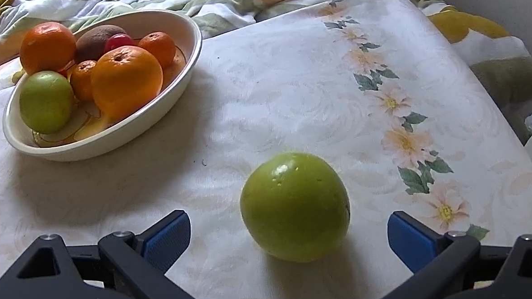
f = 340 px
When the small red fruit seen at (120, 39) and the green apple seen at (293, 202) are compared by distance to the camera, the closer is the green apple.
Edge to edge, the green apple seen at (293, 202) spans 4.9 cm.
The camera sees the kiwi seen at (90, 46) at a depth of 25.5 cm.
